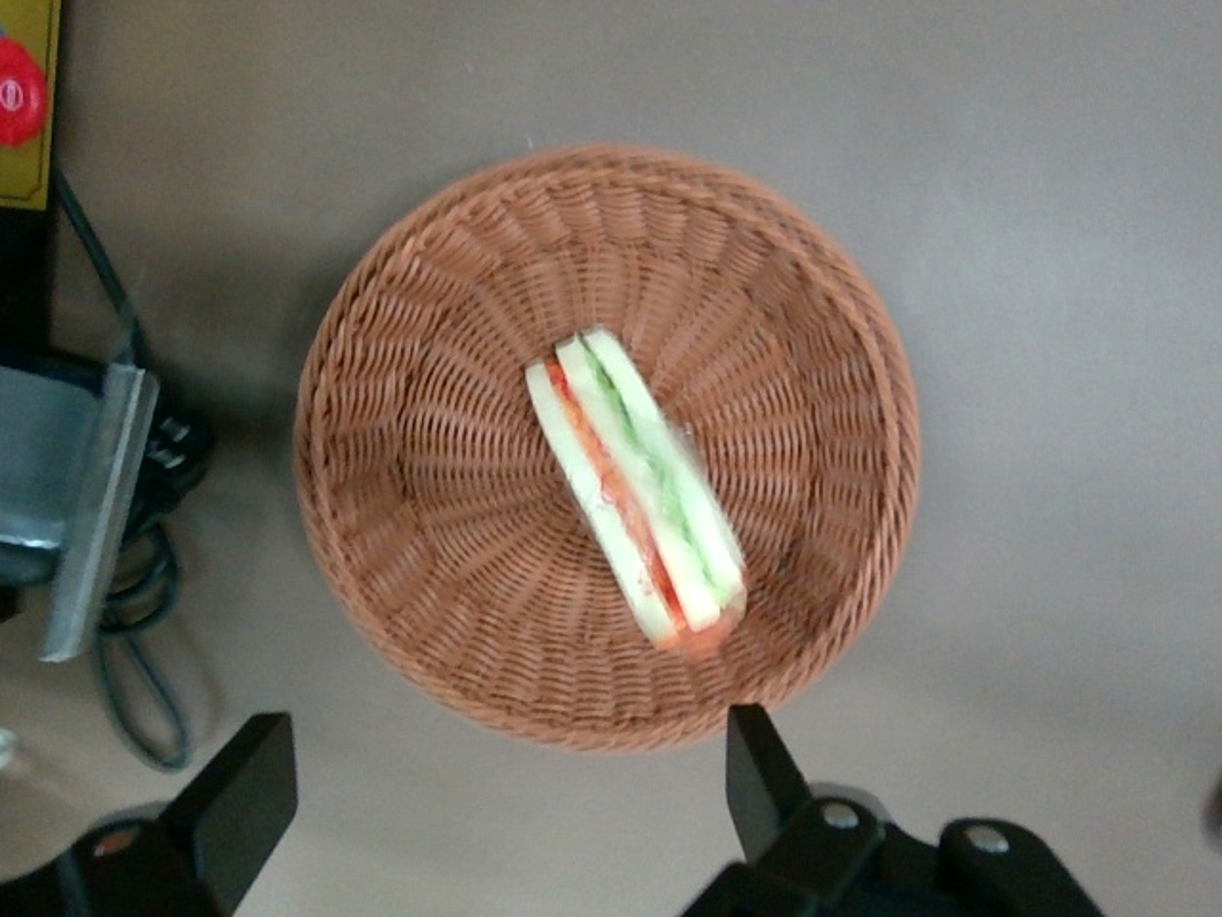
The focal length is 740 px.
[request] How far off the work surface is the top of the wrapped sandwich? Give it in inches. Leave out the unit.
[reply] 4.9
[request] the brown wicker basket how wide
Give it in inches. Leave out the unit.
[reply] 11.2
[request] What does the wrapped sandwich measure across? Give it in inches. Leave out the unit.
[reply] 2.0
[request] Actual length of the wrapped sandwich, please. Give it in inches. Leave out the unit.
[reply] 6.1
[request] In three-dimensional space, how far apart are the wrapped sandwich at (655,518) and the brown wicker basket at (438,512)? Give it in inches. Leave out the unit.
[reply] 5.7
